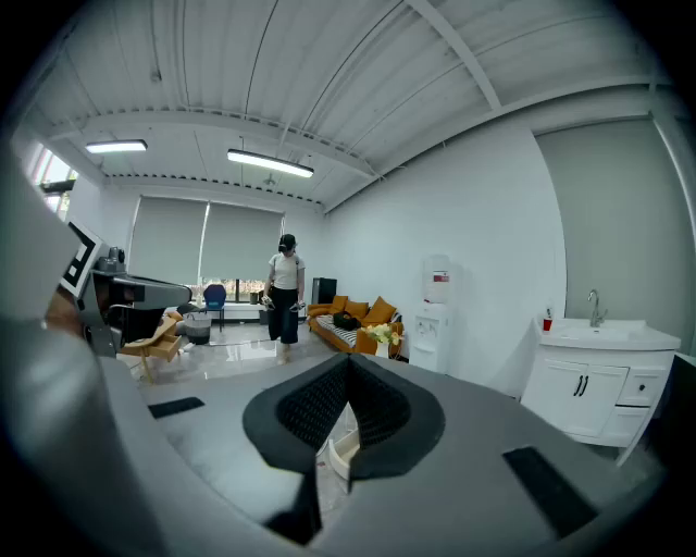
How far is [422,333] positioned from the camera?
1427 millimetres

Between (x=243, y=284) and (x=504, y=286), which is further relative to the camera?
(x=243, y=284)

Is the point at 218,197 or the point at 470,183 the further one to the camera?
the point at 218,197

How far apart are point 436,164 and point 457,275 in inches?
52.02

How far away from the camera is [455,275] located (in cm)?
147.6

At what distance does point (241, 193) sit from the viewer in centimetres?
292.9

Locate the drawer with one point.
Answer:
[339, 454]

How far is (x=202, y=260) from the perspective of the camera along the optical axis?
2756 millimetres

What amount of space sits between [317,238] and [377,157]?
7.809ft

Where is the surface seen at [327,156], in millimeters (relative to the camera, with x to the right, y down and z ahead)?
(-297, -1545, 1928)

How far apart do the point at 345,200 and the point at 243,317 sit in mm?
3320

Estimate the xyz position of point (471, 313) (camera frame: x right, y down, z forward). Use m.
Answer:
(1.126, 0.391, 1.308)

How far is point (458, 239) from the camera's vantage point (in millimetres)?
1457

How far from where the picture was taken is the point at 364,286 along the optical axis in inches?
105.23

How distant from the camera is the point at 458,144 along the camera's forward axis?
1365 millimetres

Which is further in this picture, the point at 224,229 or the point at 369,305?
the point at 224,229

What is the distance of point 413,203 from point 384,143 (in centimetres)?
93.1

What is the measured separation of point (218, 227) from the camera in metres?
2.906
